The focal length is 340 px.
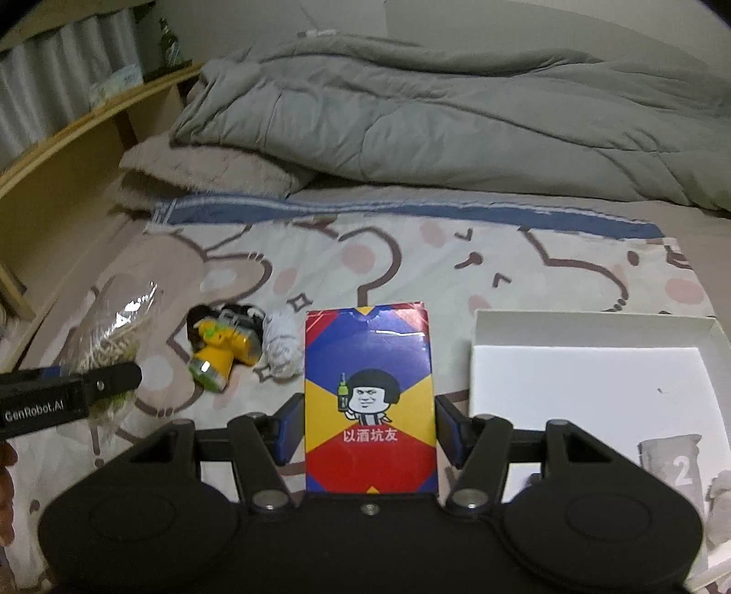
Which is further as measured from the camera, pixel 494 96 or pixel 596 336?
pixel 494 96

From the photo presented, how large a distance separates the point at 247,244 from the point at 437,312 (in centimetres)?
32.1

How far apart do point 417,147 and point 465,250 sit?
0.27 m

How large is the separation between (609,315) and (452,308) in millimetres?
176

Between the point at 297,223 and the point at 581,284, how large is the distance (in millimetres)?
418

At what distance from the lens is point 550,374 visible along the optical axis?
0.30 meters

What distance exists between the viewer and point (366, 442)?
0.12 metres

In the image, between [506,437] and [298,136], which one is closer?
[506,437]

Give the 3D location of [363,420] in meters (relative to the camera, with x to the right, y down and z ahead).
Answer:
(-0.004, 0.040, 0.128)

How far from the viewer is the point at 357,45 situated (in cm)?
65.3

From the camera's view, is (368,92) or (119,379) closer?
(119,379)

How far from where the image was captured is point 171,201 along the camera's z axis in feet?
1.95

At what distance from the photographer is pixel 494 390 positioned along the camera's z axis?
0.30 m

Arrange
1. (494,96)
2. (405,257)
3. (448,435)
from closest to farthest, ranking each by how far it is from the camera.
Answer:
(448,435) < (405,257) < (494,96)

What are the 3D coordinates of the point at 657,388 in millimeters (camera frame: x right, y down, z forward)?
(299, 75, 259)

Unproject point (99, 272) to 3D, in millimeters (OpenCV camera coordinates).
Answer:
(-579, -95, 544)

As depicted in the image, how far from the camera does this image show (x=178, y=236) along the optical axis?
54.1 cm

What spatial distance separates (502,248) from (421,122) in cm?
33.1

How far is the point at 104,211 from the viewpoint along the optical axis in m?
0.72

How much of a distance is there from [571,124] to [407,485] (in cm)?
68.2

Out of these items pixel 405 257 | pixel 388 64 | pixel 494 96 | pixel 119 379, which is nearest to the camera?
pixel 119 379

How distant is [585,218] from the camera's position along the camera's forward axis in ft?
1.50

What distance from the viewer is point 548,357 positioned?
1.030ft
